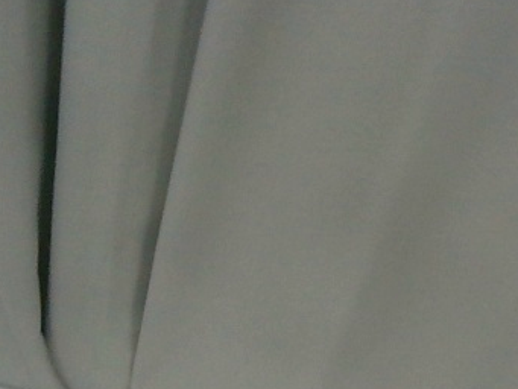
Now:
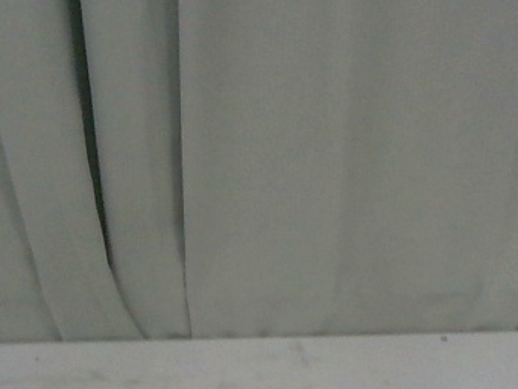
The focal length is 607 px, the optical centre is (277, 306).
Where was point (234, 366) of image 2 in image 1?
out of view
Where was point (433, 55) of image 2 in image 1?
[506, 224]
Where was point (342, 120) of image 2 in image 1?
[368, 261]
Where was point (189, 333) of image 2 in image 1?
out of view
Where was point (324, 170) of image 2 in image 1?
[329, 306]
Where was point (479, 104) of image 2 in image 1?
out of view
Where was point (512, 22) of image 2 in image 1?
out of view
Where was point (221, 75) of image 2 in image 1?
[228, 171]
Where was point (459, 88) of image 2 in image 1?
out of view
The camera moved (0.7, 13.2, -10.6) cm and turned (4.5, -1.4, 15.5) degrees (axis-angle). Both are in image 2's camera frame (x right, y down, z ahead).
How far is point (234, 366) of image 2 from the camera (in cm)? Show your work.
Match in image 1: out of view, so can't triangulate
Estimated depth ≈ 57.1 cm
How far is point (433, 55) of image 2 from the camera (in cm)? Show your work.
Match in image 1: (506, 224)
Lens distortion: small
With the camera's turn undone = (506, 224) rotated by (-4.5, 1.4, -15.5) degrees = (496, 211)
Disparity in y = 211 − 55 = 156 px
Pixels from centre = 211 − 306 = -95 px
Depth = (focal length × move down − pixels from centre × move ahead) / disparity = (607 × 13.2 − (-95) × (-10.6)) / 156 = (8012.4 − 1007) / 156 = 7005.4 / 156 = 44.9 cm
